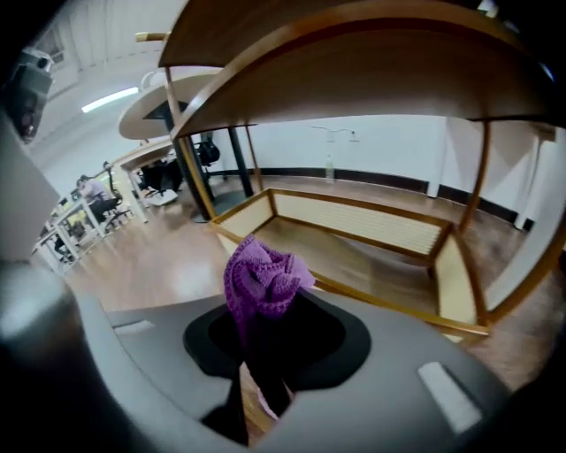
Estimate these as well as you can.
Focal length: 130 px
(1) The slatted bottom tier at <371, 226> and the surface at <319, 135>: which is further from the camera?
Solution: surface at <319, 135>
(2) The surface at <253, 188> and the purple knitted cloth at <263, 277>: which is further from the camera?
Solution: surface at <253, 188>
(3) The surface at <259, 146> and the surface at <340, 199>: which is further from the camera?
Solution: surface at <259, 146>
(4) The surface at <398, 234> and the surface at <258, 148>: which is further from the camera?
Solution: surface at <258, 148>
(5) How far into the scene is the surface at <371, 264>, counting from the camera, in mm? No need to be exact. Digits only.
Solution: 327
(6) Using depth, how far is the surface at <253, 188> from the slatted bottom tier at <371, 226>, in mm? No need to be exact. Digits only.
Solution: 1037
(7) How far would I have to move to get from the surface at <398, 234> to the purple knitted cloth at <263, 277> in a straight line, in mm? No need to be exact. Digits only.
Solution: 394
